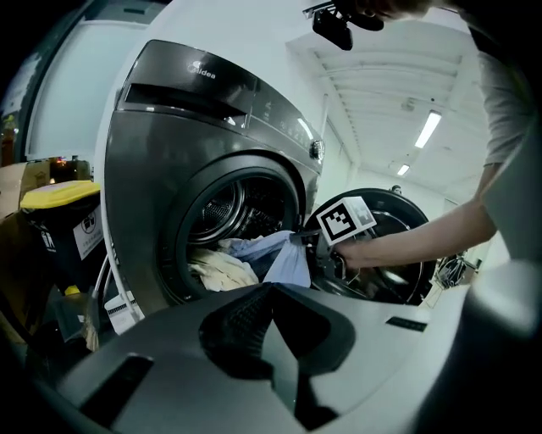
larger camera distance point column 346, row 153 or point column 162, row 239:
Point column 346, row 153
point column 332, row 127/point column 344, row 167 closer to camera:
Point column 332, row 127
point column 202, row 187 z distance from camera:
19.9 cm
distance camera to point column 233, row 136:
18.5 cm
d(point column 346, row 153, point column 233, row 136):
475.9 cm
